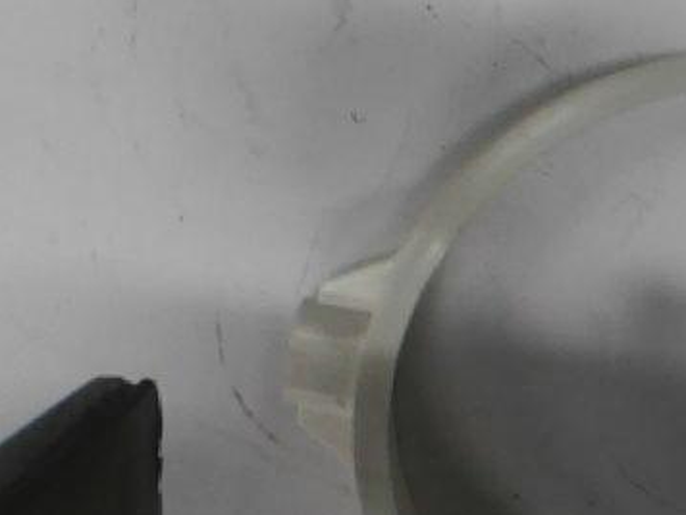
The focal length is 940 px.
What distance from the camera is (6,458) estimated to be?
0.093 meters

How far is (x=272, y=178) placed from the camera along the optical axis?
0.547ft

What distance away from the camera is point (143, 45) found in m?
0.167

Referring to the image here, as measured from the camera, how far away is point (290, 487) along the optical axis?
0.172m

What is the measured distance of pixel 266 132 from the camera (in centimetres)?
16.6

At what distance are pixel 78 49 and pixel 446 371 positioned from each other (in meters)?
0.085

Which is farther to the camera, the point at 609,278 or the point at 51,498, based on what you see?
the point at 609,278

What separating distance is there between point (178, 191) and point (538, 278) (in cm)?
6.5

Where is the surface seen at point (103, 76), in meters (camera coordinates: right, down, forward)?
(-0.041, -0.031, 0.168)

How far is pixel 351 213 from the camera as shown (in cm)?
16.6

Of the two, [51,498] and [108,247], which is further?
[108,247]

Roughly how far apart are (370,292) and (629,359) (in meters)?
0.047

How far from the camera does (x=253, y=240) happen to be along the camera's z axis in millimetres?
168

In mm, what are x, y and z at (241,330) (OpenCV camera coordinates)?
(-18, 13, 170)

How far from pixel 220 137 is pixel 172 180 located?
0.011 meters

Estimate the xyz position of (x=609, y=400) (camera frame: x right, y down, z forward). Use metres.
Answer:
(0.047, 0.025, 0.165)

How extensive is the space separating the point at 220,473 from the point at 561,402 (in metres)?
0.062

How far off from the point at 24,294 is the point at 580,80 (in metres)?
0.104

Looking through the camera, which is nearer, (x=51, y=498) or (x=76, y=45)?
(x=51, y=498)

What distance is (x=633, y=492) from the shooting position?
0.546ft

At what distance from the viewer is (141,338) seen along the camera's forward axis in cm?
17.2
